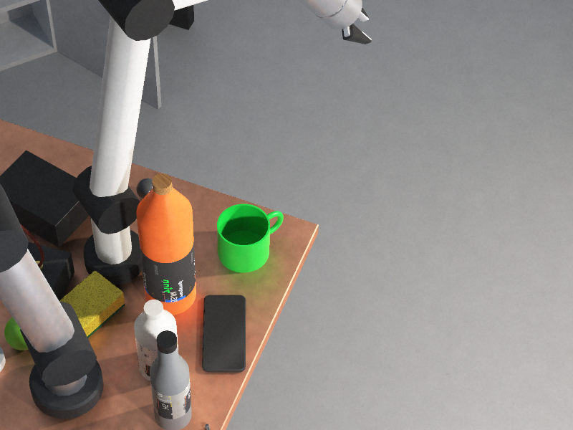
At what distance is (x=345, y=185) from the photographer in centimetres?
334.6

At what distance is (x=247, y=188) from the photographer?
10.923 ft

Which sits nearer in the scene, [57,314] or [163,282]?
[57,314]

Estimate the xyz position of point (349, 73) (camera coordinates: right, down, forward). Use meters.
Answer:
(0.175, -0.396, 3.587)

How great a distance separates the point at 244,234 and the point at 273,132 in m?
1.20

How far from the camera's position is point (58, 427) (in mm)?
2044

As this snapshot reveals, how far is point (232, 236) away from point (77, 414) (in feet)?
1.42

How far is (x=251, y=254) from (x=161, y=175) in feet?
0.97

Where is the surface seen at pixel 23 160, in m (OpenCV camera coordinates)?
(-0.469, -0.098, 2.289)

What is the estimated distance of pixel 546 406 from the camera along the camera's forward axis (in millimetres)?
2970

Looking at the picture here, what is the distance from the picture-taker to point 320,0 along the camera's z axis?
2032 millimetres

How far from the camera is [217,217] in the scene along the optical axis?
2.31m

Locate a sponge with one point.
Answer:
[94, 302]

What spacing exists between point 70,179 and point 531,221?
144.3 cm

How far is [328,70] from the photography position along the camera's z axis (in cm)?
359.1

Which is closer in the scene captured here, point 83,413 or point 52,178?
point 83,413

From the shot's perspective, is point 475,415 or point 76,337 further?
point 475,415

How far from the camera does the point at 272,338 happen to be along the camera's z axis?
3059 millimetres

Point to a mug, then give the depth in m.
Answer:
(245,236), 2.276 m
